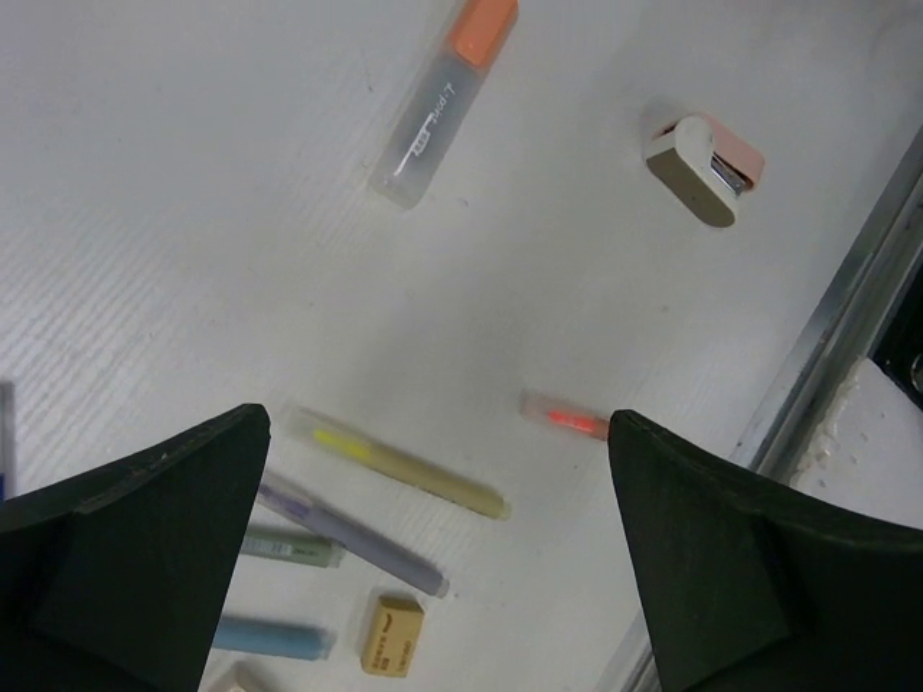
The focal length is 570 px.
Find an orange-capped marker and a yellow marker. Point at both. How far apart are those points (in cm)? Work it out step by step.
Orange-capped marker: at (442, 101), depth ~ 27.1 cm
Yellow marker: at (398, 462), depth ~ 26.8 cm
Offset across the image ~ 17.4 cm
Depth offset = 27.1 - 26.8 = 0.3 cm
Distance = sqrt(offset across the image**2 + depth offset**2) = sqrt(17.4**2 + 0.3**2) = 17.4 cm
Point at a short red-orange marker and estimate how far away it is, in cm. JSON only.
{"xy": [566, 420], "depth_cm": 29.8}
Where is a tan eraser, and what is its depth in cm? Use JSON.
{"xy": [390, 635], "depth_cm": 26.5}
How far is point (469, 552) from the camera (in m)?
0.288
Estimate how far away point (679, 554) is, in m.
0.102
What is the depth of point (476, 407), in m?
0.285
